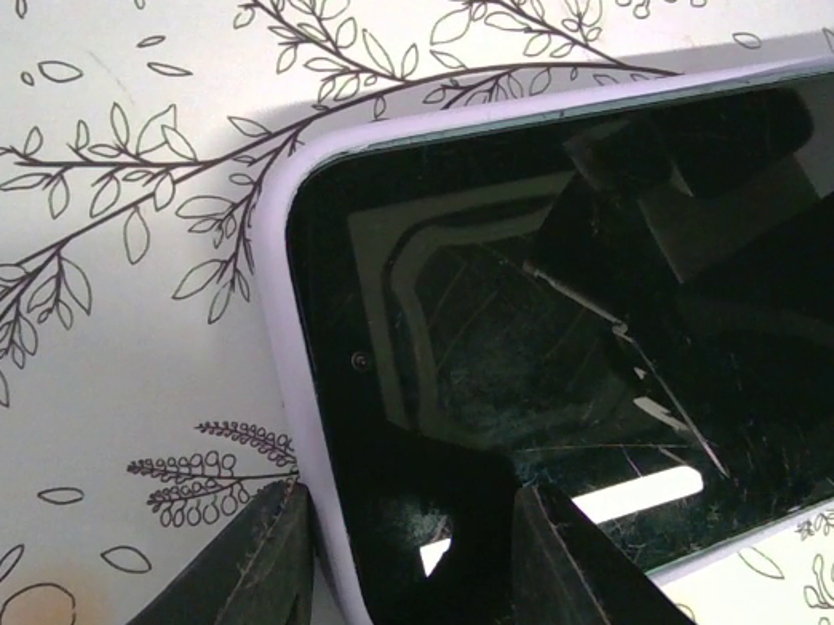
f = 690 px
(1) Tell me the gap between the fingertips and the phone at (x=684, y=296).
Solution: 2.2 inches
